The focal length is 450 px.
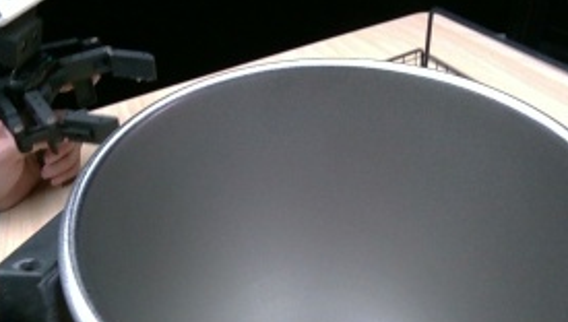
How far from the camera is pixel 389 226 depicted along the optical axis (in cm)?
11.0

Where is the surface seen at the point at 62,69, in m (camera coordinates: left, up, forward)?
(0.189, 0.079, 0.381)

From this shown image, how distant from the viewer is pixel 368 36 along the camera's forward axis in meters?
0.630

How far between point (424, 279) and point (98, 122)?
11.27 inches

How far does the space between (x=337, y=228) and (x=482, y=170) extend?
0.038 m

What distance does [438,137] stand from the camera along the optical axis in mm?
100

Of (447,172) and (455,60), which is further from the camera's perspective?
(455,60)

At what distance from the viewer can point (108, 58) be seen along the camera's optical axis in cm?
40.5

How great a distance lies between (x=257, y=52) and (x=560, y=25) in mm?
1108

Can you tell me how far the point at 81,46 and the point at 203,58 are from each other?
0.839m

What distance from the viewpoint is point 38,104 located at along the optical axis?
33.9 cm

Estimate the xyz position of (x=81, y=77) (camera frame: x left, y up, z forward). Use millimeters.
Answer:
(179, 74, 395)

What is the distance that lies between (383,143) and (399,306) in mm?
41

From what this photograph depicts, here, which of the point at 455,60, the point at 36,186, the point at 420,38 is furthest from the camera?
the point at 420,38

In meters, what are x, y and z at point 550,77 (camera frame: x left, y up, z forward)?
(-0.289, 0.091, 0.490)

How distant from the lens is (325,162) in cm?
11.1

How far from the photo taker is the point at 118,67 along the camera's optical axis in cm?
40.8

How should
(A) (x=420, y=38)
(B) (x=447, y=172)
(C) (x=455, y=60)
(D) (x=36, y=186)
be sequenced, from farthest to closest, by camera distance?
(A) (x=420, y=38) → (C) (x=455, y=60) → (D) (x=36, y=186) → (B) (x=447, y=172)

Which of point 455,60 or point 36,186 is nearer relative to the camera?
point 36,186

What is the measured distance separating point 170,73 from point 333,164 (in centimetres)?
117.0

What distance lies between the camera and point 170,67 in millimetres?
1202

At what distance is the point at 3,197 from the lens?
40.2 cm

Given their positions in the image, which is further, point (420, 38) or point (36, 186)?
point (420, 38)
